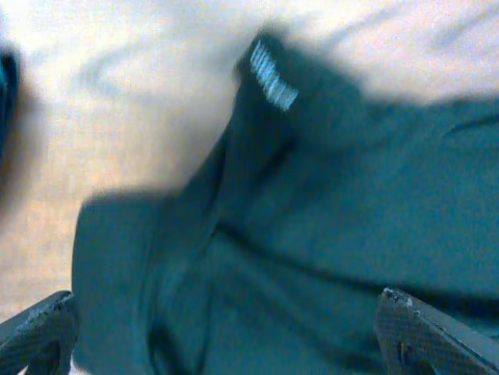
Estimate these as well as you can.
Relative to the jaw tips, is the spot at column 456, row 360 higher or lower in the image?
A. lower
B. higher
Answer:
A
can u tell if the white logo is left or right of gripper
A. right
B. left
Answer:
A
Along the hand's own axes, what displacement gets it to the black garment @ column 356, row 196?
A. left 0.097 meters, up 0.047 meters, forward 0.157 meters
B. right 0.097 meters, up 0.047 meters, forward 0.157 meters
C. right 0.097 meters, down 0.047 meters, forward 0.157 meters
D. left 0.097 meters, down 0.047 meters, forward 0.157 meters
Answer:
C
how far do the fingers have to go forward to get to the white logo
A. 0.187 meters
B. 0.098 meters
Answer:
A
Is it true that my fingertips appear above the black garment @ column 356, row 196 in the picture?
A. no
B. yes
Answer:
A
